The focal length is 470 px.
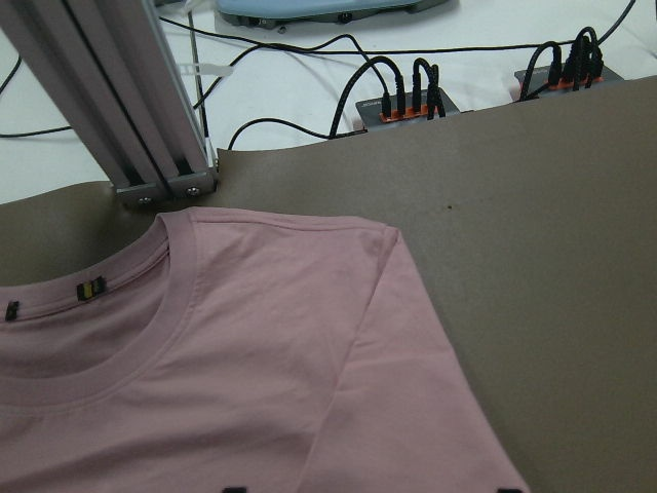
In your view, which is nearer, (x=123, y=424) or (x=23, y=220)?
(x=123, y=424)

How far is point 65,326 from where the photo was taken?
0.296 m

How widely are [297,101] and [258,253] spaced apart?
0.858 ft

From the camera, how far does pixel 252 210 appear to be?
332mm

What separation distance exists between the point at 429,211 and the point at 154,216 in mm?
190

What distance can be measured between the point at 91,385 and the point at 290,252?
0.469 feet

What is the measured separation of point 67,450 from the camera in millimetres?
264

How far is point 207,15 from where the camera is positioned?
1.941ft

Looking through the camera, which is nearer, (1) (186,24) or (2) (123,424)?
(2) (123,424)

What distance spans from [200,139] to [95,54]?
3.17 inches

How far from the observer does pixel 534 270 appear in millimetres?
308

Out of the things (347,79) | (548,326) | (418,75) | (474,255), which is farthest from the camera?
(347,79)

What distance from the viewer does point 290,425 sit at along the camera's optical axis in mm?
268

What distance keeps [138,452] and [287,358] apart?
96 millimetres

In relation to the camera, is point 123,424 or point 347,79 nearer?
point 123,424

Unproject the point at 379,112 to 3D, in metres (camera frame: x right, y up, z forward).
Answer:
(0.050, 0.133, 0.477)

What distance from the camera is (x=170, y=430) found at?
0.268 metres

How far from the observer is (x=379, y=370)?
0.280 m

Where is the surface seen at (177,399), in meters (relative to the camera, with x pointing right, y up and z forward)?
(-0.089, -0.089, 0.275)

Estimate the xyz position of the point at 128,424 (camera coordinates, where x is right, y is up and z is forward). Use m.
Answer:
(-0.114, -0.102, 0.270)

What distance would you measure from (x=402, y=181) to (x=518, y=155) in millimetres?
89

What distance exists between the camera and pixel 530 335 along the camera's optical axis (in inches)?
11.36

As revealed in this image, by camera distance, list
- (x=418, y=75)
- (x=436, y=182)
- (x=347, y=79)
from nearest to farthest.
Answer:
(x=436, y=182) < (x=418, y=75) < (x=347, y=79)
